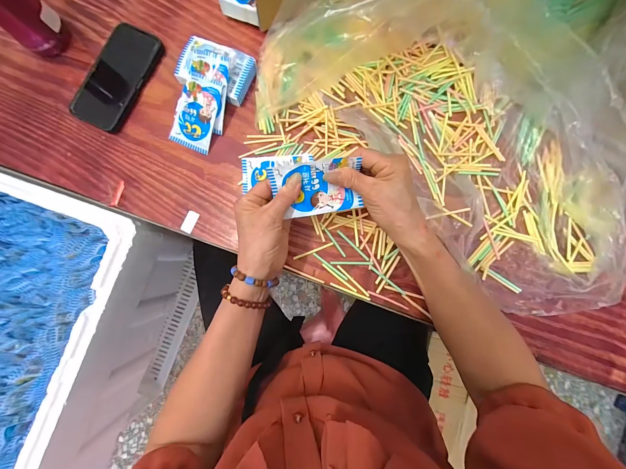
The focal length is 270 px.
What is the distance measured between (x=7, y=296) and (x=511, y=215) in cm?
76.9

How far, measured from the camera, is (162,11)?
43.3 centimetres

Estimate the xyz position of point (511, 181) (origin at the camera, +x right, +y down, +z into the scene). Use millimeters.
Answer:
(291, -78, 389)

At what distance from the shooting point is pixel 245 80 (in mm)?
399

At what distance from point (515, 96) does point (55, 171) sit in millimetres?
704

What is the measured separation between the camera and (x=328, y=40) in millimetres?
384

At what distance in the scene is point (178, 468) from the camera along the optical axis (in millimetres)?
239

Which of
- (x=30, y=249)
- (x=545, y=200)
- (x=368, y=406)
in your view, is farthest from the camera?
(x=30, y=249)

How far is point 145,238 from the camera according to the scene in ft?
1.385

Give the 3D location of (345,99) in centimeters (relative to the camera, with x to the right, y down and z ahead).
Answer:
(5.0, -20.6, 40.5)

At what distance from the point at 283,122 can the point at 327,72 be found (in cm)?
10.2

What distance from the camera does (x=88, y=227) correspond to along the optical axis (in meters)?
0.392

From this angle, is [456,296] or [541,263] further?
[541,263]

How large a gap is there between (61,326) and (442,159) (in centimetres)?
62.4

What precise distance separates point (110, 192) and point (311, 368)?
15.80 inches

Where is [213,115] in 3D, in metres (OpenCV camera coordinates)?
(-0.146, -0.175, 0.389)

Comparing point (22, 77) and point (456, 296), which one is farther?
point (22, 77)

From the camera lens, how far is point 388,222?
0.283 meters

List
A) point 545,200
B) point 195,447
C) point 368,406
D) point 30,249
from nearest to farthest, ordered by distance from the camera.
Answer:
point 195,447 < point 368,406 < point 545,200 < point 30,249

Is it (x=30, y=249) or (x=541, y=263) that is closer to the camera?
(x=541, y=263)

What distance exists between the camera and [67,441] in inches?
15.75

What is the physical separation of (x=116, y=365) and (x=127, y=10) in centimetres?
59.3

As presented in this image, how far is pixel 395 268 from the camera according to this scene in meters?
0.383
